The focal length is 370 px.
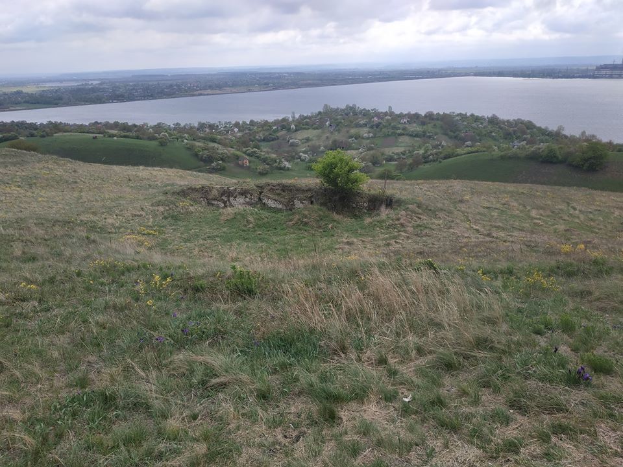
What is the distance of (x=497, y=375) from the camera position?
338 centimetres

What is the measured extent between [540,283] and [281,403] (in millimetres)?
5198

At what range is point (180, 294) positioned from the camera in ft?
19.4

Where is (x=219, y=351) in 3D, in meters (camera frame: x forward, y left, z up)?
(4.07, 1.01, -1.29)

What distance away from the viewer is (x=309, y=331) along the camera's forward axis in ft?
14.3

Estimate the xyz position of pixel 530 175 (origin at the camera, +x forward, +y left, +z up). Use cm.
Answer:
(5209, -3066, 813)

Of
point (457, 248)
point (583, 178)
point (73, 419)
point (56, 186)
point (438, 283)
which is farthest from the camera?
point (583, 178)

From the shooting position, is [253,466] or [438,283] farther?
[438,283]

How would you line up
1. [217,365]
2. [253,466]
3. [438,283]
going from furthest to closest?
[438,283] → [217,365] → [253,466]

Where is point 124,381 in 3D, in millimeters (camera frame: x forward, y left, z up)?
(3514, 1768, -1400)

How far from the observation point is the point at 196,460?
2553 millimetres

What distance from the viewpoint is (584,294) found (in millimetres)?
5867

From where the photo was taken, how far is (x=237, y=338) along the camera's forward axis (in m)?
4.38

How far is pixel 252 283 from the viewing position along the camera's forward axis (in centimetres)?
589

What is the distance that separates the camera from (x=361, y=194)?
21453 millimetres

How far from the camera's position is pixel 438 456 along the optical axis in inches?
101

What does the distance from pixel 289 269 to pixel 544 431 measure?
513 cm

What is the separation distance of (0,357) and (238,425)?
296 centimetres

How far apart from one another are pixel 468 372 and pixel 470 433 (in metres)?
0.97

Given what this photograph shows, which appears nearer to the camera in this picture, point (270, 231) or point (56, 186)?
point (270, 231)

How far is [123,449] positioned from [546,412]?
126 inches

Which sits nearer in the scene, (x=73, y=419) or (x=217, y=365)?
(x=73, y=419)

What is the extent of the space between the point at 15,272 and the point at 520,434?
833cm
